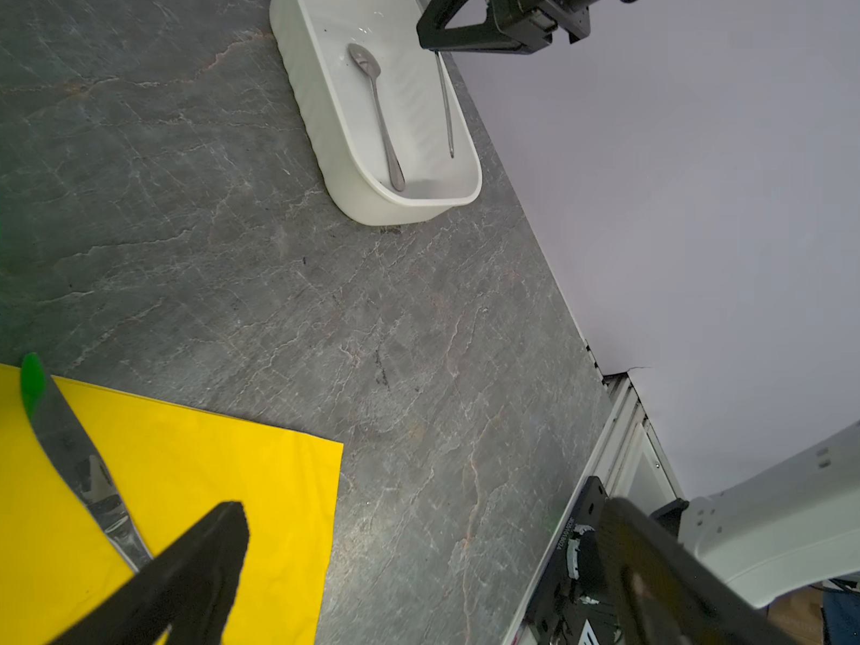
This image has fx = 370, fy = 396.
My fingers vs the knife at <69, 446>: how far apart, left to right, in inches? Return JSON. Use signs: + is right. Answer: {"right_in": -6.9}
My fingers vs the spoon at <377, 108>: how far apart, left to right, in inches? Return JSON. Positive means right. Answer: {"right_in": -1.4}
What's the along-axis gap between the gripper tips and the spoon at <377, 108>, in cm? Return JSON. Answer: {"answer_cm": 38.8}
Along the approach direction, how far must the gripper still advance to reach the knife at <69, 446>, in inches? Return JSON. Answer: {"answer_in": 3.1}
